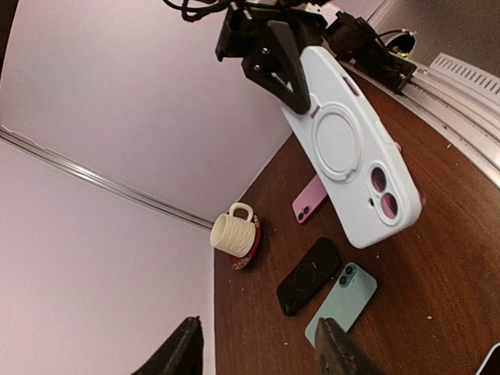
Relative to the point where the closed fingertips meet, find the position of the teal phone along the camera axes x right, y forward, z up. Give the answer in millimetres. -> 127, 257, -106
